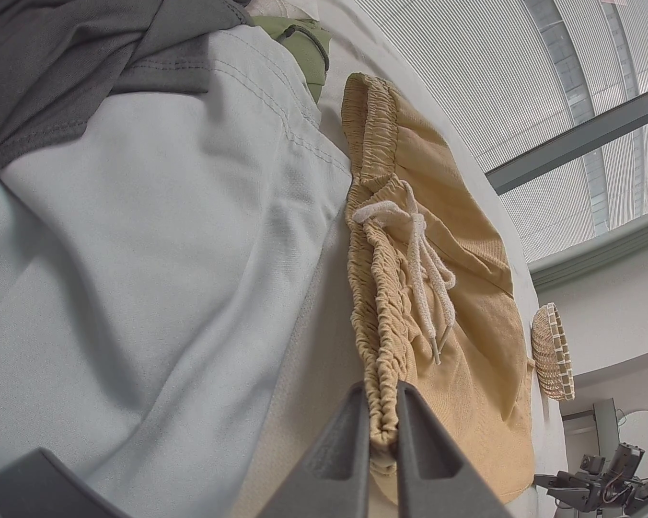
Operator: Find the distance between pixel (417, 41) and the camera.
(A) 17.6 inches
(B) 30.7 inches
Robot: (B)
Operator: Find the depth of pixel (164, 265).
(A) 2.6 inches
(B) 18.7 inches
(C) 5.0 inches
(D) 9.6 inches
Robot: (A)
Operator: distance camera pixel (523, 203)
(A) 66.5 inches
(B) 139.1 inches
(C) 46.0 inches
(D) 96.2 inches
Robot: (C)
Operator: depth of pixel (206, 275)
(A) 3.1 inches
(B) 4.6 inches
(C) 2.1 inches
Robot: (A)
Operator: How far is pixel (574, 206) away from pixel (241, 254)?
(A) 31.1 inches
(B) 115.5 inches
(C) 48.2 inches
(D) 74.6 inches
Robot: (D)
